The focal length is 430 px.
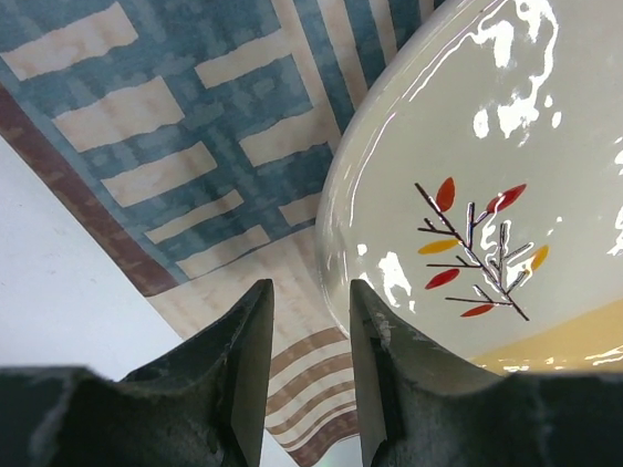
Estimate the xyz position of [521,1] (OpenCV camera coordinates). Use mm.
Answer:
(49, -54, 98)

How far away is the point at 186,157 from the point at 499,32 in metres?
0.088

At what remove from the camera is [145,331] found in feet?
0.595

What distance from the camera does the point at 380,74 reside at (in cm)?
11.2

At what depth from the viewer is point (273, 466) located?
0.981ft

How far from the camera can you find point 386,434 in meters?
0.070

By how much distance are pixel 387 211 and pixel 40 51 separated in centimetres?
10.2

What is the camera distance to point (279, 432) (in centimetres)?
24.0

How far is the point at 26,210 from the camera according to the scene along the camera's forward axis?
0.446ft

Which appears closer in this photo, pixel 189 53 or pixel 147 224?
pixel 189 53

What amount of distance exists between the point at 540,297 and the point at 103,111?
6.82 inches

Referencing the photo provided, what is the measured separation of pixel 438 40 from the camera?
0.338 ft

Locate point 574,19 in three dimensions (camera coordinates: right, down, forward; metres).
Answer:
(0.064, -0.052, 0.103)

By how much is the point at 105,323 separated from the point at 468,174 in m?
0.151

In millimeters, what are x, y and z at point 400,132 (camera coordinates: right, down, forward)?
(25, -28, 120)

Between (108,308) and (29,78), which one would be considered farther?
(108,308)

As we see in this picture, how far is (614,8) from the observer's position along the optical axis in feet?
0.334

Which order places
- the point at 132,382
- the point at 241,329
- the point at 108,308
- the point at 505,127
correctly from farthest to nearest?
the point at 108,308
the point at 505,127
the point at 241,329
the point at 132,382

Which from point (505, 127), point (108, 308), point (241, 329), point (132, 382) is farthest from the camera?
point (108, 308)

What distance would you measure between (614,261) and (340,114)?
12.7 centimetres

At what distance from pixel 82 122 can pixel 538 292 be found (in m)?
0.174

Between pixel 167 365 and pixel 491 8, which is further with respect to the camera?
pixel 491 8

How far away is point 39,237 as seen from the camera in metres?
0.144
